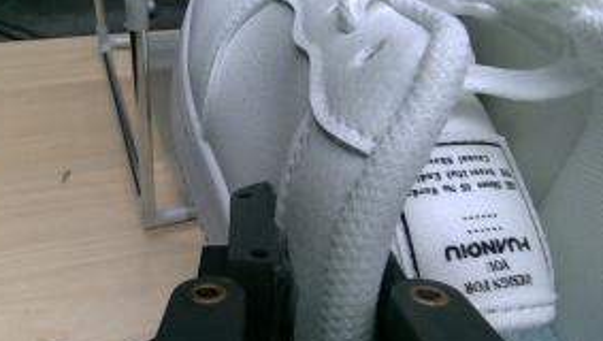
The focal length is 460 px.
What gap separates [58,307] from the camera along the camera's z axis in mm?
296

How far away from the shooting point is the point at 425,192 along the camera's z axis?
101 mm

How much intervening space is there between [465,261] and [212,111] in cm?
8.3

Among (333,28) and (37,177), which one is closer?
(333,28)

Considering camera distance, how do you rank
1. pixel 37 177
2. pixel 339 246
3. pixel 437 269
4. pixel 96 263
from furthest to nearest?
pixel 37 177, pixel 96 263, pixel 437 269, pixel 339 246

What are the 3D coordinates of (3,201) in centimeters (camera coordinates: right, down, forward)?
(-23.8, 2.4, 34.5)

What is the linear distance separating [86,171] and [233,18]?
295mm

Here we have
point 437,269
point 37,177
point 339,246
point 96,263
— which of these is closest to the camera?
point 339,246

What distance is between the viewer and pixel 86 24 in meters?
1.58

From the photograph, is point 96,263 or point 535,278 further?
point 96,263

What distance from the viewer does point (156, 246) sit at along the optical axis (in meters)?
0.35

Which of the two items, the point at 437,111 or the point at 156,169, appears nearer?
the point at 437,111

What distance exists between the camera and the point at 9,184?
357 millimetres

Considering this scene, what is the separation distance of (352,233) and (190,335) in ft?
0.10

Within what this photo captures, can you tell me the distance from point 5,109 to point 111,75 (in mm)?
108

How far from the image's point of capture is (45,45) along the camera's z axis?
49.3cm

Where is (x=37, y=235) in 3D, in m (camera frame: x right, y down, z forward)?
(-0.201, 0.049, 0.330)

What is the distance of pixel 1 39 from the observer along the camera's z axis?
1.44m

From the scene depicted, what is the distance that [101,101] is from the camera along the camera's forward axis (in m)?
0.45

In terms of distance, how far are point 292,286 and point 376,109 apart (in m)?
0.03

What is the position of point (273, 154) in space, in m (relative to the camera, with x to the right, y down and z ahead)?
(-0.007, -0.004, 0.109)

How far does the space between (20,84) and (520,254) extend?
48.5 cm

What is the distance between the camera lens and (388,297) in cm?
7.4
